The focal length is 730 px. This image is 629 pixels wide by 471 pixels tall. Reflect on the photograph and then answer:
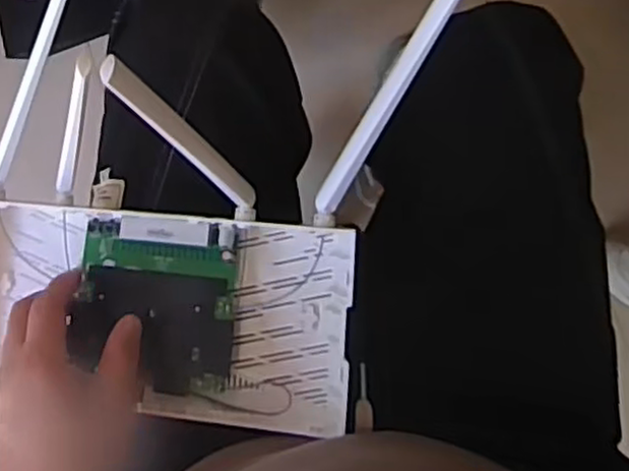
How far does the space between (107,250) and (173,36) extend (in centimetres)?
15.7

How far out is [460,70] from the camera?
1.913 ft

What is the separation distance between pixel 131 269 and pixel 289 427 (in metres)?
0.14

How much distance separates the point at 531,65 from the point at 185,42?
0.915ft

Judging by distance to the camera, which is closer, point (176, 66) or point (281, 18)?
point (176, 66)

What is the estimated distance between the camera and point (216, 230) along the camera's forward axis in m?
0.46

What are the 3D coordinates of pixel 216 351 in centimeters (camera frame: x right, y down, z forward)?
(-6.2, 7.0, 46.0)

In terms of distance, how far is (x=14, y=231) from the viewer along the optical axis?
471 millimetres

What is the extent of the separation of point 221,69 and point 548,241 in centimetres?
26.4

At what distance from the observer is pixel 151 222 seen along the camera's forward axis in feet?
1.50

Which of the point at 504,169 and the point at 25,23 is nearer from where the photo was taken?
the point at 504,169

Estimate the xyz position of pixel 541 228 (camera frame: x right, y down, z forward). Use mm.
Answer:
(158, -9, 564)

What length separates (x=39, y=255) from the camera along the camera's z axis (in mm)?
475

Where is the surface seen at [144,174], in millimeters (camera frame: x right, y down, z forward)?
(-116, -41, 486)

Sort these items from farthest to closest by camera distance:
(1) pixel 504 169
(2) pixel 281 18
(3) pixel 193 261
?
(2) pixel 281 18, (1) pixel 504 169, (3) pixel 193 261

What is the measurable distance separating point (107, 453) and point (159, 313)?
0.09 m

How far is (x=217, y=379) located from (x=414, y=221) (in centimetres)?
21.4

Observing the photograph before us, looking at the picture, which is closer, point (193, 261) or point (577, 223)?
point (193, 261)

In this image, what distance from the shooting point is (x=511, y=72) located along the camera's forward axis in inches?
23.12

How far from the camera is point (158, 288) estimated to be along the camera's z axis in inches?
18.28

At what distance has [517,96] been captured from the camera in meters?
0.58

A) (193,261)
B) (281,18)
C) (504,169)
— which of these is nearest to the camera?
(193,261)

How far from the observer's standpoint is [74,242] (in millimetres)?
469
